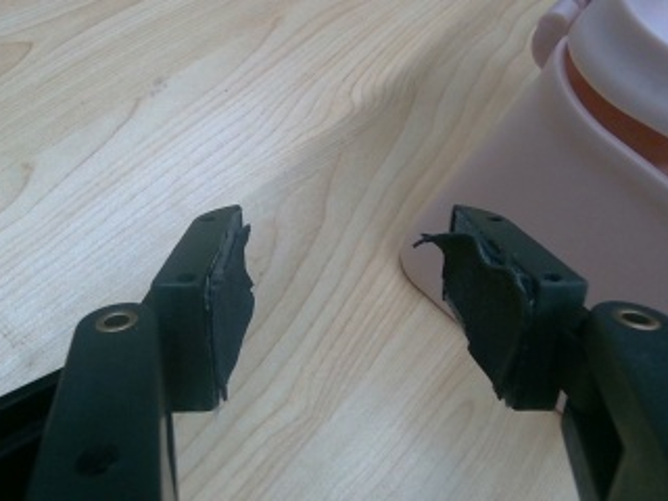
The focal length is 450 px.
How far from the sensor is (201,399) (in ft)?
0.266

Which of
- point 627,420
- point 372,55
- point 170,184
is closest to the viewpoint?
point 627,420

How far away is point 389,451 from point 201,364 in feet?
0.470

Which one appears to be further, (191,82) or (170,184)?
(191,82)

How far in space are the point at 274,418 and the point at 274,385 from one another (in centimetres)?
1.4

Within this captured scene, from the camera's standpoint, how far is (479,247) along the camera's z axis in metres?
0.094

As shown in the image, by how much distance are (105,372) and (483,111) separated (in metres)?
0.300

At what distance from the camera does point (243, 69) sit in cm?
26.3

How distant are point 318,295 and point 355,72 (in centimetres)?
15.4

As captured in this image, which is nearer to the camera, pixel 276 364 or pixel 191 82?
pixel 276 364

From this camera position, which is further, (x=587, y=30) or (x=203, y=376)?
(x=587, y=30)

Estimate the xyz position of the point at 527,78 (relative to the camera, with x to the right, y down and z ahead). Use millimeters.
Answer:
(140, -125, 335)

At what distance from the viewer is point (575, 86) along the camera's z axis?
0.129 m

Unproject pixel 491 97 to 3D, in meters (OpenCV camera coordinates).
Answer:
(0.108, -0.105, 0.315)

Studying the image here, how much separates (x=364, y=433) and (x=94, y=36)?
250 millimetres

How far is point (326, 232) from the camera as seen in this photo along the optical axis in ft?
0.767

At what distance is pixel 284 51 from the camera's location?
27.9 centimetres

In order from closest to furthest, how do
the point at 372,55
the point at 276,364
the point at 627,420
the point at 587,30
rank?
1. the point at 627,420
2. the point at 587,30
3. the point at 276,364
4. the point at 372,55

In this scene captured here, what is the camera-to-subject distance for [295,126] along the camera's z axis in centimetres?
25.7

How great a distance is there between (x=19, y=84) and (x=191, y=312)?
21.6 cm

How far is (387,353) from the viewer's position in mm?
215

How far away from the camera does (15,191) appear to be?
19.7 centimetres

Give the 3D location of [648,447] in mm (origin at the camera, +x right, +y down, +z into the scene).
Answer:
(36, 23, 54)
